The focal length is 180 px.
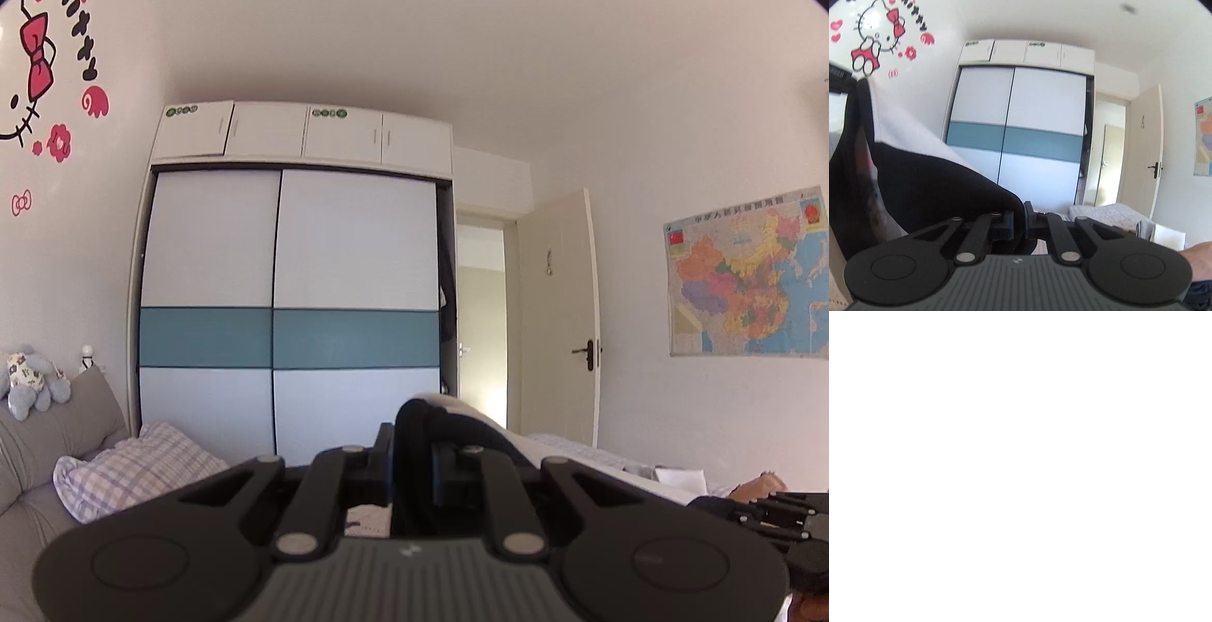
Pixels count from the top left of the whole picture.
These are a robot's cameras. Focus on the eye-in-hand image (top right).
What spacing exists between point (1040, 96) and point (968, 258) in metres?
2.015

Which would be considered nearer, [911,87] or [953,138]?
[911,87]

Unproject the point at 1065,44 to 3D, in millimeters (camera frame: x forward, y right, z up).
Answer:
(2017, 674, 1650)

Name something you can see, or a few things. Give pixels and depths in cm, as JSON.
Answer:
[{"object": "bed", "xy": [1104, 210], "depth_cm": 119.3}]

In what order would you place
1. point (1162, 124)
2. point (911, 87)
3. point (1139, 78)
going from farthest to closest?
point (1139, 78)
point (1162, 124)
point (911, 87)

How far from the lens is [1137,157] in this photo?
2.006 metres

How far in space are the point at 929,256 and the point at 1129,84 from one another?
10.166 ft

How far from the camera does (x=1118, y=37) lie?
5.265ft

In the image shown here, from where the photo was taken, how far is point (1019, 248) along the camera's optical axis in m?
0.129

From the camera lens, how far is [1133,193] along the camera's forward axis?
6.494ft

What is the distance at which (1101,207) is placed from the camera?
1.268 m

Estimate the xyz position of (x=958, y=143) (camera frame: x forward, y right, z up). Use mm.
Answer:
(2027, -704, 215)

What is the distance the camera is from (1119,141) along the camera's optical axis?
339.4cm

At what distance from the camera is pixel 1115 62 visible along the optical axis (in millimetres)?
2137

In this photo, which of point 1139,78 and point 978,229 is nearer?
point 978,229

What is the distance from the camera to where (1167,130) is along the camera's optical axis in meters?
1.455

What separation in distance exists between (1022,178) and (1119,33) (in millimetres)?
2216

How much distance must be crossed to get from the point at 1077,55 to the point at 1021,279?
92.81 inches
